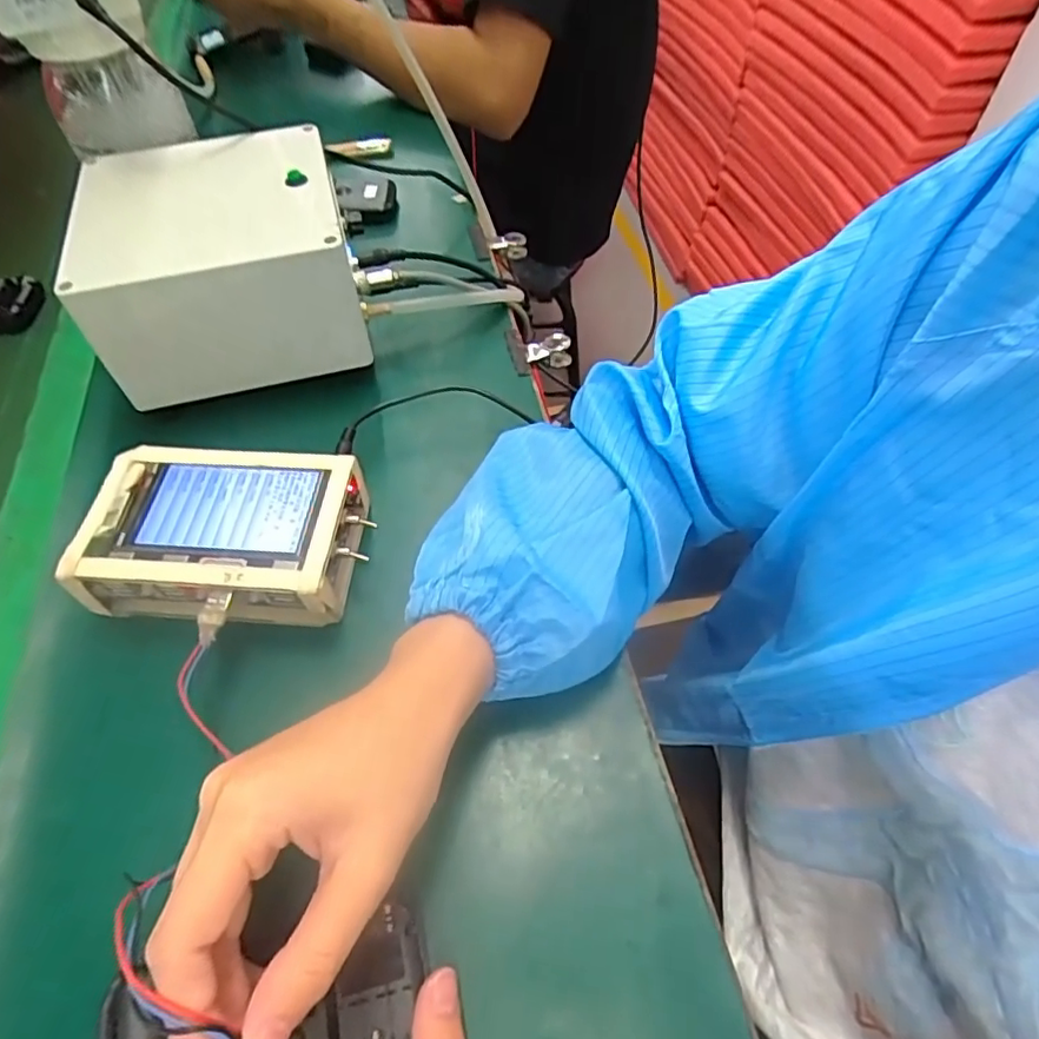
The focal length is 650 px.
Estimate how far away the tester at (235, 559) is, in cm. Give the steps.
Edges: (64, 549), (367, 561)
Physical size ~ 16.8 cm
Apparent size = sqrt((367 - 64)**2 + (561 - 549)**2) = 303 px
Depth = focal length * physical size / apparent size = 650 * 16.8 / 303 = 36.0 cm
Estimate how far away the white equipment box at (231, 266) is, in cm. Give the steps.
Edges: (54, 293), (344, 233)
Physical size ~ 20.2 cm
Apparent size = sqrt((344 - 54)**2 + (293 - 233)**2) = 296 px
Depth = focal length * physical size / apparent size = 650 * 20.2 / 296 = 44.4 cm
